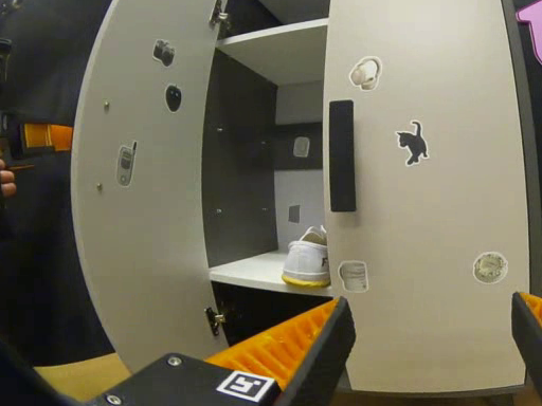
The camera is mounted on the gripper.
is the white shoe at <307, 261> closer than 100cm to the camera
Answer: Yes
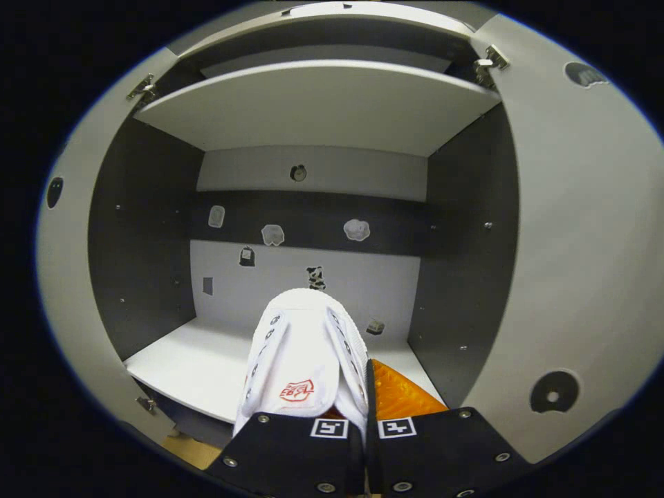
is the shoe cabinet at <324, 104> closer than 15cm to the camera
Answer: No
